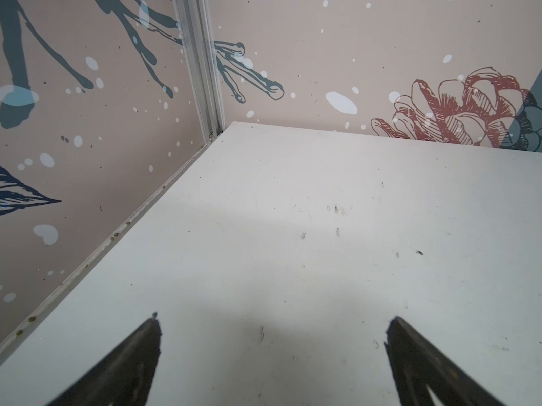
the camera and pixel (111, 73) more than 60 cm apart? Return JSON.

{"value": false}

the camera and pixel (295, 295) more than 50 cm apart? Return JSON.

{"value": false}

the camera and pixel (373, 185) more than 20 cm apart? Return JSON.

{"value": true}

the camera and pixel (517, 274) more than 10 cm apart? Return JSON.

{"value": true}

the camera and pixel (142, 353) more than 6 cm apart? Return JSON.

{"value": true}

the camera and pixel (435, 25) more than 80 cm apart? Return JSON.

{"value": false}

